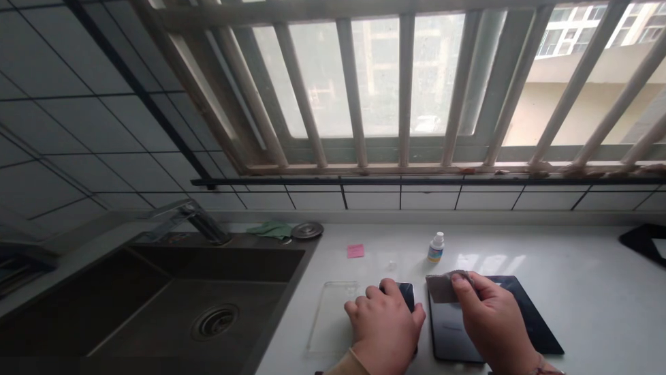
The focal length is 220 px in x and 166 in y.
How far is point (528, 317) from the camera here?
281 mm

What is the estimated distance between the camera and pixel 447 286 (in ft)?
0.881

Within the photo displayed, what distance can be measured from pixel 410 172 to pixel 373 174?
3.57 inches

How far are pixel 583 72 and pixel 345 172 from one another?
19.98 inches

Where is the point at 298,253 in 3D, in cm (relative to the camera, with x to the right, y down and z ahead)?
(-8.3, 22.4, 56.7)

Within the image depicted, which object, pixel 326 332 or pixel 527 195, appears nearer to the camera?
pixel 326 332

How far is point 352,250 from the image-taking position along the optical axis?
1.716ft

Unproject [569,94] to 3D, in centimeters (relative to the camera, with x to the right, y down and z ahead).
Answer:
(42.6, -22.8, 33.7)

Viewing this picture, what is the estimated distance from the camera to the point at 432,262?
43.3 cm

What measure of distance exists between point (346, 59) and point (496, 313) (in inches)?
22.01

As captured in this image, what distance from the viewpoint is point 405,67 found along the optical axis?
394 mm

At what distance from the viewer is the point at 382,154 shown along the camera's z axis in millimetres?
512

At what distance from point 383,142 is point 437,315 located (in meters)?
0.472

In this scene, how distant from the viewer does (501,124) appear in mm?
398

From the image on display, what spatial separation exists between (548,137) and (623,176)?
22.6cm

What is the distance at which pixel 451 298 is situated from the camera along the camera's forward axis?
10.60 inches

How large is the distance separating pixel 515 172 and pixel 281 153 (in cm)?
55.9

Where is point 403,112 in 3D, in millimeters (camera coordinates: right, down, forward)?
(144, -200, 439)

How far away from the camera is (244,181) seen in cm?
64.5
